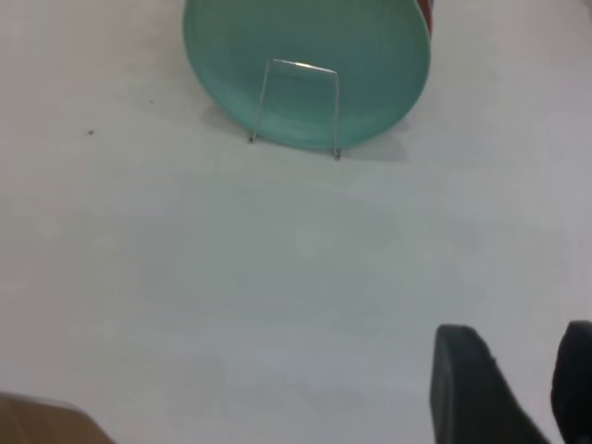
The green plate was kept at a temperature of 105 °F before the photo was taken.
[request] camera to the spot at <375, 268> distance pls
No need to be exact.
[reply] 48 centimeters
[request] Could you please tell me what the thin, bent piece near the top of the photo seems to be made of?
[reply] It seems to be made of metal wire.
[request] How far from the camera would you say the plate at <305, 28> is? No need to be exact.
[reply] 50 centimeters
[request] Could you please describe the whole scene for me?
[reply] A pale, mostly bare surface fills most of the view, with a round green item and a thin wire piece in front of it near the top. Dark gripper fingers reach in at the lower right, and part of a brown object shows in the lower left corner.
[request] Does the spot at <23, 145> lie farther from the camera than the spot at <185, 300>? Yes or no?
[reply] yes
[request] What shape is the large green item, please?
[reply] Round, like a disc
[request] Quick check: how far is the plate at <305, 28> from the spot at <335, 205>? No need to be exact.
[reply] 16 centimeters
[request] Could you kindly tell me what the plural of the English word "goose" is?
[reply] Geese
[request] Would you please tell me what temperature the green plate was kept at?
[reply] 105 °F
